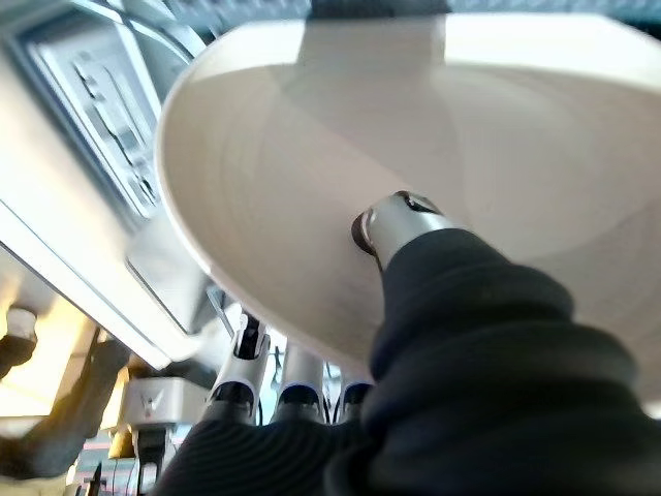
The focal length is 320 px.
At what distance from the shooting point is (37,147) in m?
0.174

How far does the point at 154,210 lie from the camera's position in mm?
235

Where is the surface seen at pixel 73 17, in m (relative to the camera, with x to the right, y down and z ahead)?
(-0.127, -0.118, 0.156)

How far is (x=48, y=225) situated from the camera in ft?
0.648

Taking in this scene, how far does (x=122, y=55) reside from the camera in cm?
17.4

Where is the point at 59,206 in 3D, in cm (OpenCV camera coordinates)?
(-16.6, -3.0, 19.6)

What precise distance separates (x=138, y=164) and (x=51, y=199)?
2.09 inches

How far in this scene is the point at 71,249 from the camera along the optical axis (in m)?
0.214

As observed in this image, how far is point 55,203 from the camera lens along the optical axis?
19.4 cm

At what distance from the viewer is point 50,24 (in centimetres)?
15.1

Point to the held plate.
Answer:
[310,156]

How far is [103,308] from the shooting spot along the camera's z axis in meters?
0.255
